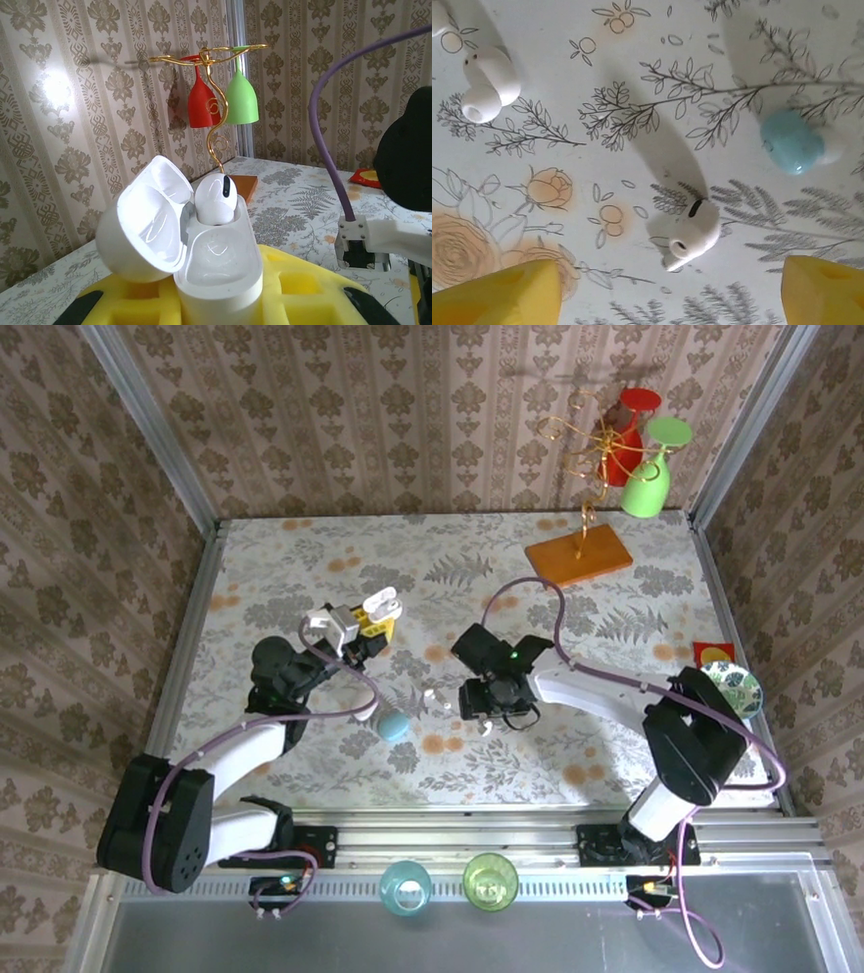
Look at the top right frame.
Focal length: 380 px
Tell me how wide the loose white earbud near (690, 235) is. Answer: 1.4 centimeters
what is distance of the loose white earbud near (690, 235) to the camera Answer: 12.7 centimeters
